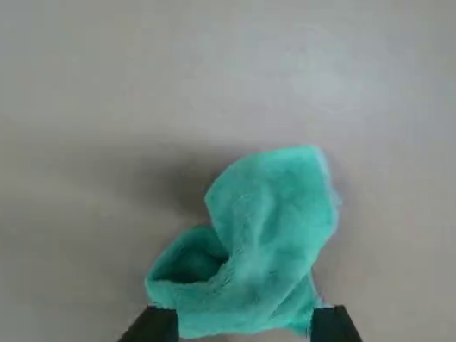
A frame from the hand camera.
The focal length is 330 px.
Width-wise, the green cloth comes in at 100 millimeters.
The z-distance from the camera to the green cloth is 187 millimeters.
